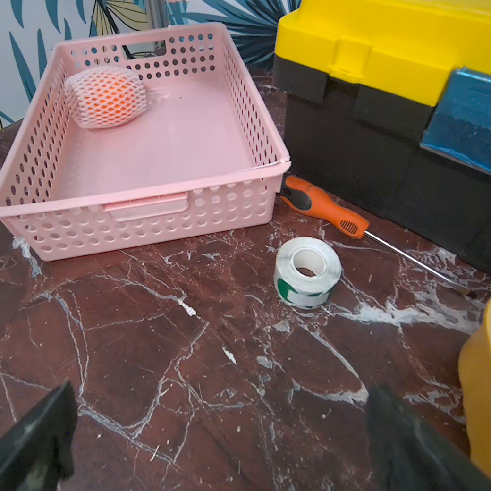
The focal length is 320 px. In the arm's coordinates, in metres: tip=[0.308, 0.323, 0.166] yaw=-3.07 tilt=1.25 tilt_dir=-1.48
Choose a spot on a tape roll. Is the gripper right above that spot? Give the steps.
Tape roll: pixel (306, 291)
Where the gripper would land: (226, 486)
Gap right in the picture: about 0.065 m
Gap up in the picture: about 0.113 m
Picture right, in the arm's axes = (cos(yaw), sin(yaw)) = (cos(-3.07), sin(-3.07)) = (-0.997, -0.072)
Picture up, in the arm's axes = (-sin(yaw), cos(yaw)) = (0.072, -0.997)
Move = gap right * picture right + gap up * picture up = 0.065 * (-0.997, -0.072) + 0.113 * (0.072, -0.997) = (-0.057, -0.117) m
Target = tip + move = (0.308, 0.323) + (-0.057, -0.117) = (0.251, 0.206) m
Distance to move = sqrt((-0.057)^2 + (-0.117)^2) = 0.130 m
Lined up (within 0.02 m)? 0.130 >= 0.02, so no
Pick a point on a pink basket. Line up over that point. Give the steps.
Pink basket: pixel (186, 149)
Where the gripper would land: (226, 486)
Gap right in the picture: about -0.052 m
Gap up in the picture: about 0.328 m
Picture right, in the arm's axes = (cos(yaw), sin(yaw)) = (cos(-3.07), sin(-3.07)) = (-0.997, -0.072)
Picture up, in the arm's axes = (-sin(yaw), cos(yaw)) = (0.072, -0.997)
Move = gap right * picture right + gap up * picture up = -0.052 * (-0.997, -0.072) + 0.328 * (0.072, -0.997) = (0.075, -0.323) m
Target = tip + move = (0.308, 0.323) + (0.075, -0.323) = (0.383, 0.000) m
Distance to move = sqrt(0.075^2 + (-0.323)^2) = 0.332 m
Lined up before the move (within 0.02 m)? 0.332 >= 0.02, so no
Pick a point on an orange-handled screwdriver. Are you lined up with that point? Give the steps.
Orange-handled screwdriver: pixel (306, 198)
Where the gripper would land: (226, 486)
Gap right in the picture: about 0.082 m
Gap up in the picture: about 0.213 m
Picture right, in the arm's axes = (cos(yaw), sin(yaw)) = (cos(-3.07), sin(-3.07)) = (-0.997, -0.072)
Picture up, in the arm's axes = (-sin(yaw), cos(yaw)) = (0.072, -0.997)
Move = gap right * picture right + gap up * picture up = 0.082 * (-0.997, -0.072) + 0.213 * (0.072, -0.997) = (-0.066, -0.218) m
Target = tip + move = (0.308, 0.323) + (-0.066, -0.218) = (0.242, 0.105) m
Distance to move = sqrt((-0.066)^2 + (-0.218)^2) = 0.228 m
Lined up (within 0.02 m)? 0.228 >= 0.02, so no
